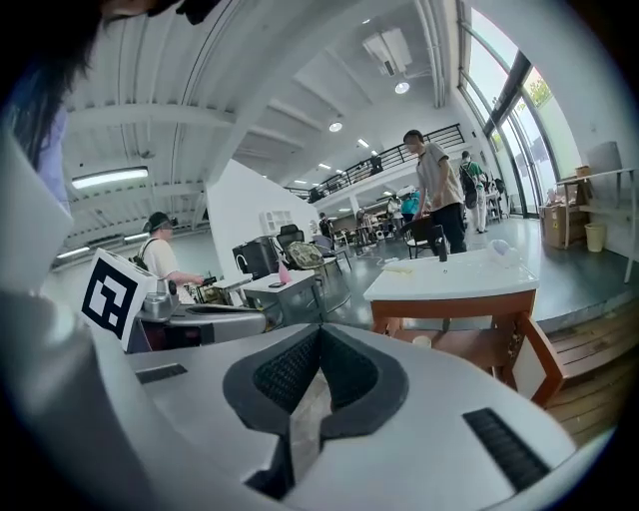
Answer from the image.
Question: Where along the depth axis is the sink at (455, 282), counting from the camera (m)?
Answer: 0.42m.

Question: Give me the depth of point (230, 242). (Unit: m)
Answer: 2.82m.

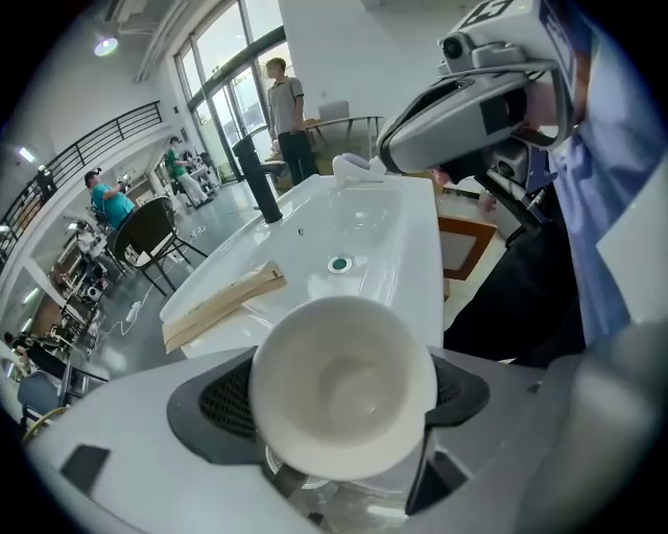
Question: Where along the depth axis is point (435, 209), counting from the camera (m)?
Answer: 0.28m.

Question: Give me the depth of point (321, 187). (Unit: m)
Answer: 0.44m.

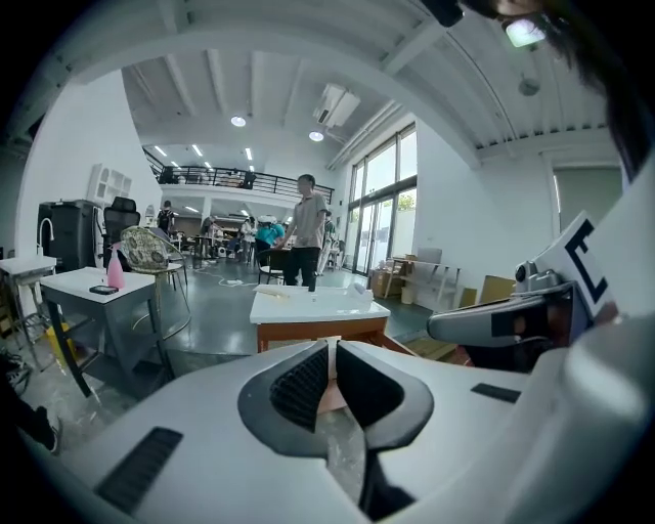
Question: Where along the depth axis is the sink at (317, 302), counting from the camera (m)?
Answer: 0.73m.

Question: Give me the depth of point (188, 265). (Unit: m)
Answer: 2.80m.

